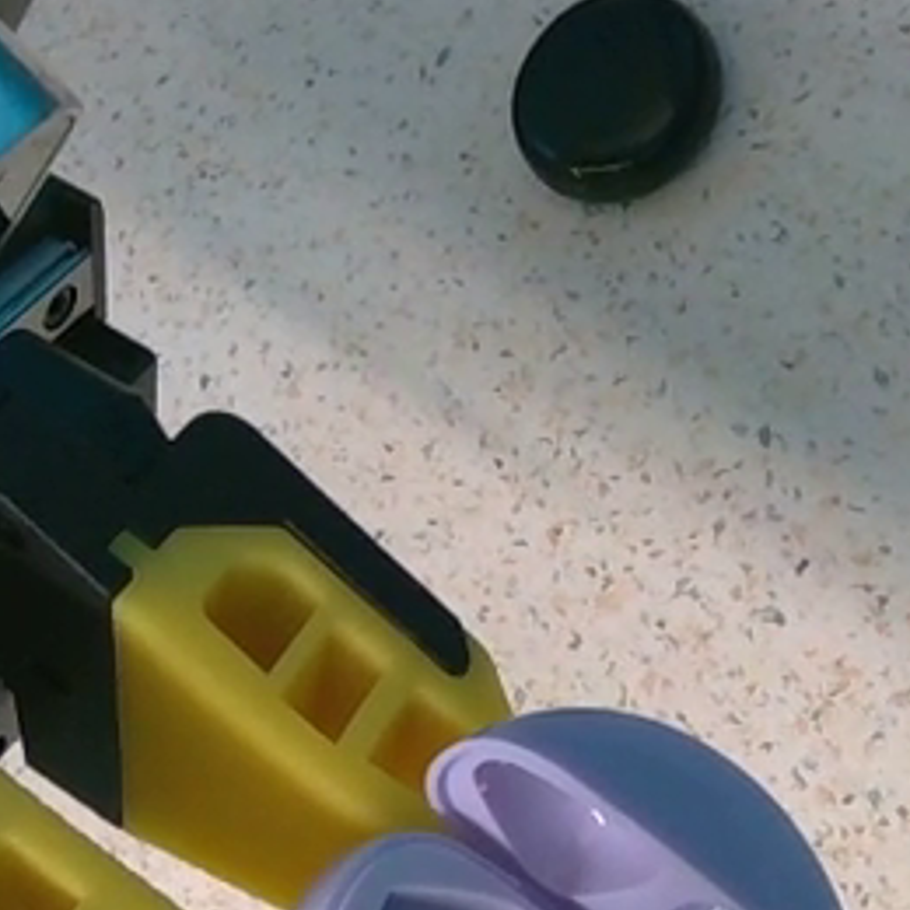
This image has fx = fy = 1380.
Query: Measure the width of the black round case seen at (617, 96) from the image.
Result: Looks like 1.9 inches.
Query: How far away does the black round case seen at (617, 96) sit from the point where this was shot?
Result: Roughly 12.0 inches.
